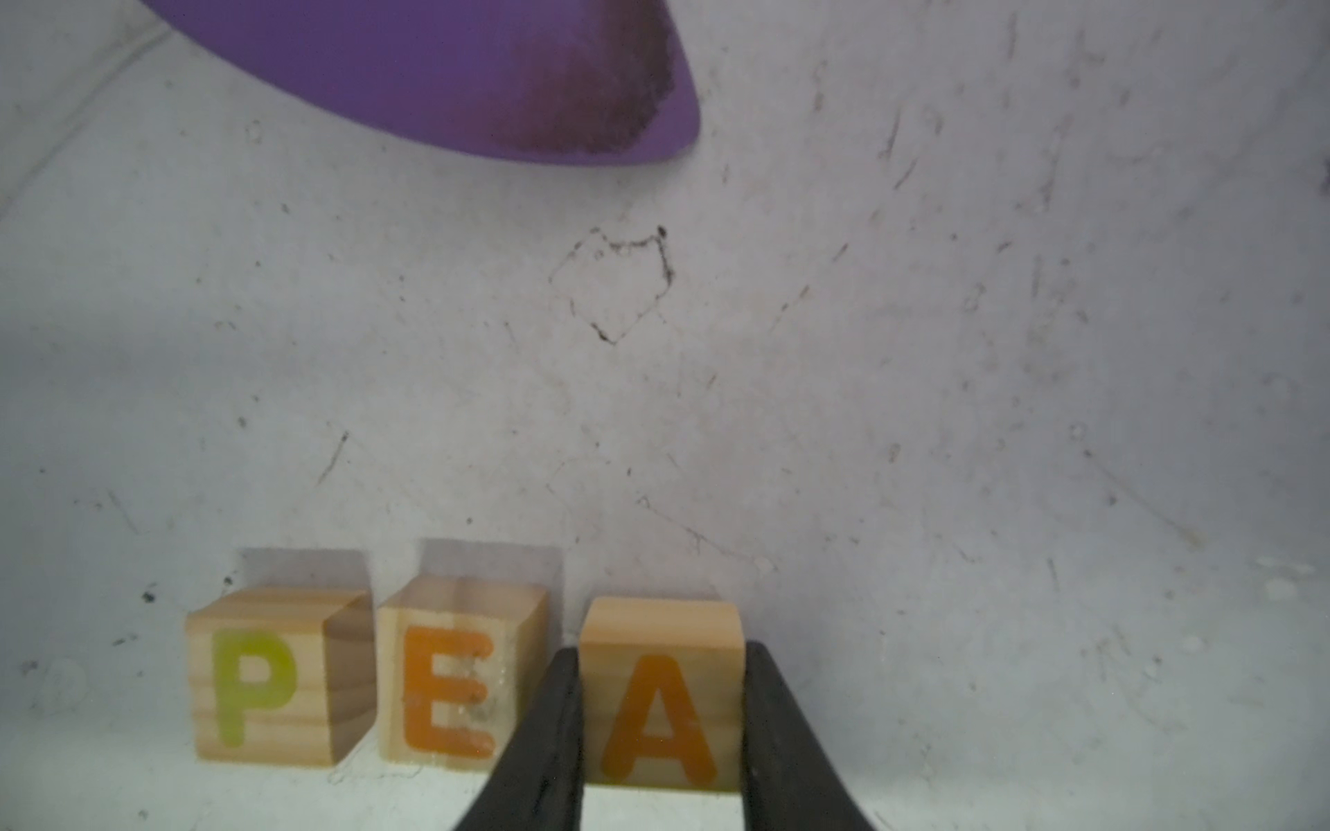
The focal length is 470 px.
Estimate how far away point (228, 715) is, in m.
0.095
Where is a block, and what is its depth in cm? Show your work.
Location: (657, 690)
Edges: (583, 690), (742, 697)
Span in the image = √((742 - 583)² + (697 - 690)²) = 159 px
Real span ≈ 2.9 cm
Distance from the camera = focal length · real span / span in the image = 470 · 2.9 / 159 = 8.6 cm
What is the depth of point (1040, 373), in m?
0.090
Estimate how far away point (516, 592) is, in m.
0.100
